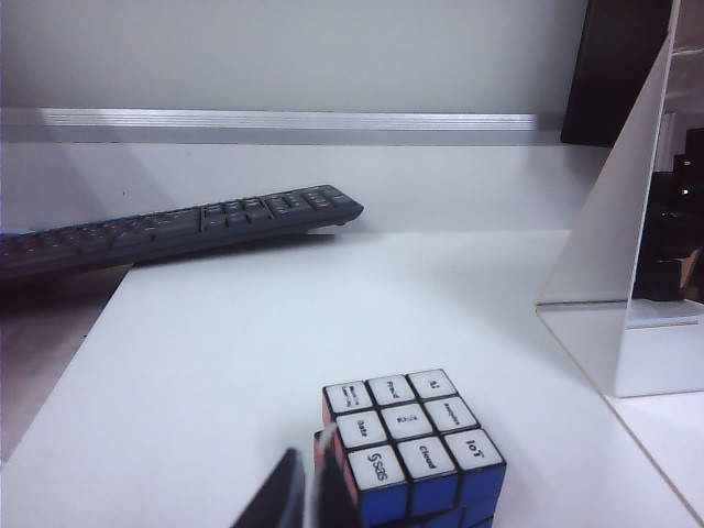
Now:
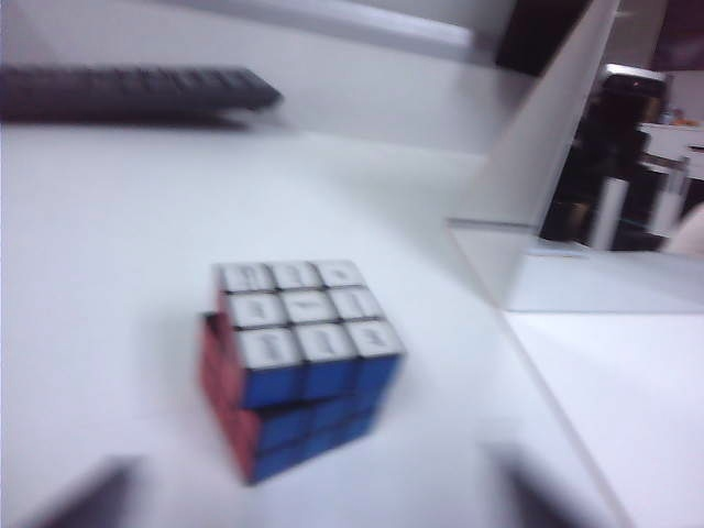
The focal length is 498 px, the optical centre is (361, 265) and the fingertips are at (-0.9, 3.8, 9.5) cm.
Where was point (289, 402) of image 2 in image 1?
[400, 518]
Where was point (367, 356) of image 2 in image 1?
[467, 470]
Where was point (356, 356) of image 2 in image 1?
[457, 470]
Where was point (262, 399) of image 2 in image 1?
[374, 518]
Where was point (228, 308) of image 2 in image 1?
[336, 428]
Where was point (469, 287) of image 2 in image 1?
[569, 374]
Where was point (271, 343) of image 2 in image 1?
[376, 463]
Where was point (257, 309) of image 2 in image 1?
[361, 428]
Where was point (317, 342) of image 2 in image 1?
[419, 458]
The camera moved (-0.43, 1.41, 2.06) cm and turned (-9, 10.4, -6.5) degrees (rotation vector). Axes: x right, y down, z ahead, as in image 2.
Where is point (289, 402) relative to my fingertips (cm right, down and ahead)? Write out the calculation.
Same point in image 1: (400, 518)
Lens distortion: small
Corrected for the turn = (400, 518) rotated by (9, -10.4, 6.5) degrees = (287, 425)
Disparity in y = 425 - 402 = 23 px
Pixels from centre = 425 - 265 = 160 px
Depth = (focal length × move down - pixels from centre × move ahead) / disparity = (498 × 1.41 - 160 × 2.06) / 23 = (702.18 - 329.6) / 23 = 372.58 / 23 = 16.2 cm
Right of the camera = (x - centre x) × depth / focal length = (289 - 361) × 16.2 / 498 = -2.3 cm
Down from the camera = (y - centre y) × depth / focal length = (402 - 265) × 16.2 / 498 = 4.5 cm
Offset = (right, down, depth) - fingertips = (-2.3, 4.5, 16.2) - (-0.9, 3.8, 9.5) = (-1.4, 0.7, 6.7) cm
Is that point where the fingertips would close? no
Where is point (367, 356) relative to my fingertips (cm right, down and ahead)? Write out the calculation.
Same point in image 1: (467, 470)
Lens distortion: small, but the point shifts too little to triangulate reliably
Depth by eye ≈ 16.8 cm
Right of the camera = (x - centre x) × depth / focal length = (367 - 361) × 16.8 / 498 = 0.2 cm
Down from the camera = (y - centre y) × depth / focal length = (356 - 265) × 16.8 / 498 = 3.1 cm
Offset = (right, down, depth) - fingertips = (0.2, 3.1, 16.8) - (-0.9, 3.8, 9.5) = (1.1, -0.7, 7.3) cm
Is that point where the fingertips would close? no
